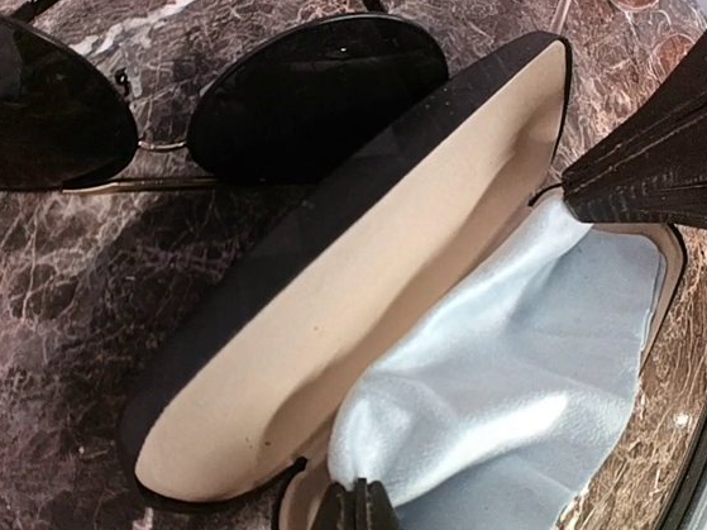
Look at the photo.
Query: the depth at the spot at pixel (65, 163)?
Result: 88 millimetres.
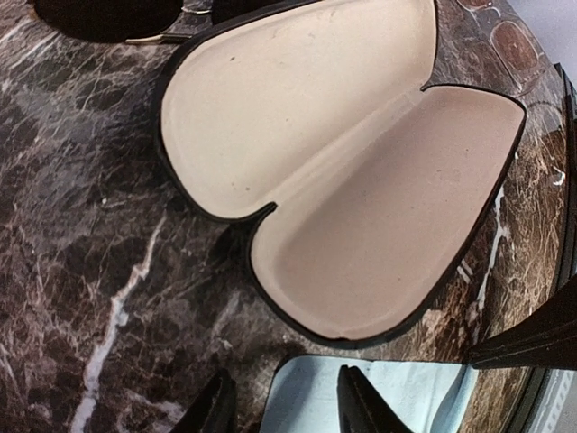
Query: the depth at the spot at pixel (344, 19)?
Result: 98 millimetres.
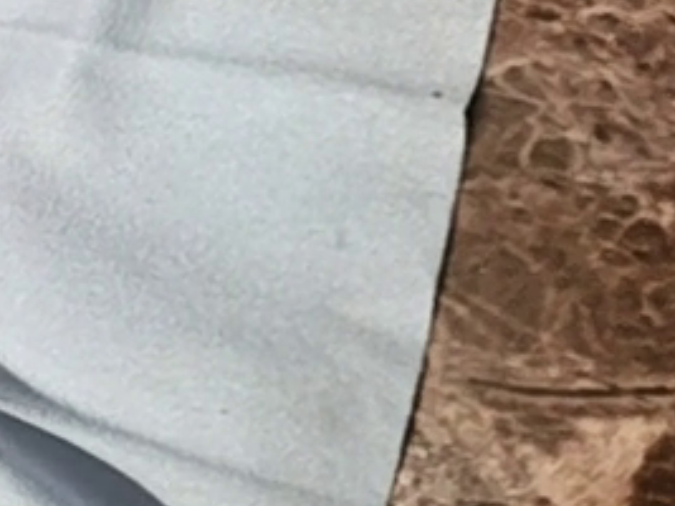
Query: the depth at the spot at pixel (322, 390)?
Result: 95 millimetres.
